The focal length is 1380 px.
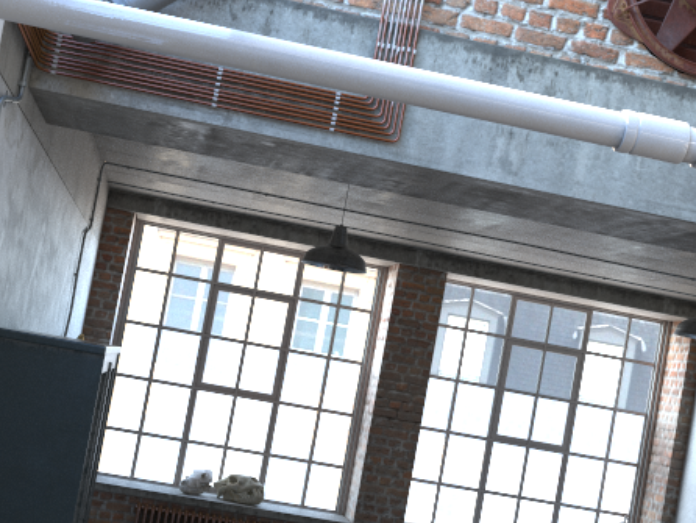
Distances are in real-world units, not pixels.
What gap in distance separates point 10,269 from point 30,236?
702 millimetres

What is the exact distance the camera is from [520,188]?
686 centimetres

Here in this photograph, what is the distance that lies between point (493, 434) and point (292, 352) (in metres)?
2.53

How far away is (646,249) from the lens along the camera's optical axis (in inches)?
465

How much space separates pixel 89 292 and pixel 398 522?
4.15m

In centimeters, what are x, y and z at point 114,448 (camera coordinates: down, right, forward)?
(209, -260, 1543)

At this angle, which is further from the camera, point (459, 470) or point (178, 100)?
point (459, 470)

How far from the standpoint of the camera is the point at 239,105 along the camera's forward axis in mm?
6630

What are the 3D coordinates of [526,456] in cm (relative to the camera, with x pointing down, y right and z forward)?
(227, 208, 1602)

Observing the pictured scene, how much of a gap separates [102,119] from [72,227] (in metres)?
3.77

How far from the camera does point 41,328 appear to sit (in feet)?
31.7

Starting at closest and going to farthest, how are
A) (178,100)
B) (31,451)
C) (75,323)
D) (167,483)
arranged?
(31,451), (178,100), (75,323), (167,483)

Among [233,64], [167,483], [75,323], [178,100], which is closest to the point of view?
[233,64]

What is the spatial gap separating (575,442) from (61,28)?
1344 centimetres

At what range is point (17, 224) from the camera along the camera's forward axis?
7151 millimetres

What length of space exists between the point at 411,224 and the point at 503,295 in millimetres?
3371

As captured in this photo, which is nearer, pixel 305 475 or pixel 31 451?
pixel 31 451

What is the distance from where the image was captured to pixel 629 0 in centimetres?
701

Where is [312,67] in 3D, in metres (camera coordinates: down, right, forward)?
(-0.48, -0.09, 3.47)

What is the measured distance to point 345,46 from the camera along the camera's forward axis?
6740mm

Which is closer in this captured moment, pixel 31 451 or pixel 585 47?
pixel 31 451

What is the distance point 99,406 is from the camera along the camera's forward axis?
23.0 ft

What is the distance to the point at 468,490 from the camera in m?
15.9
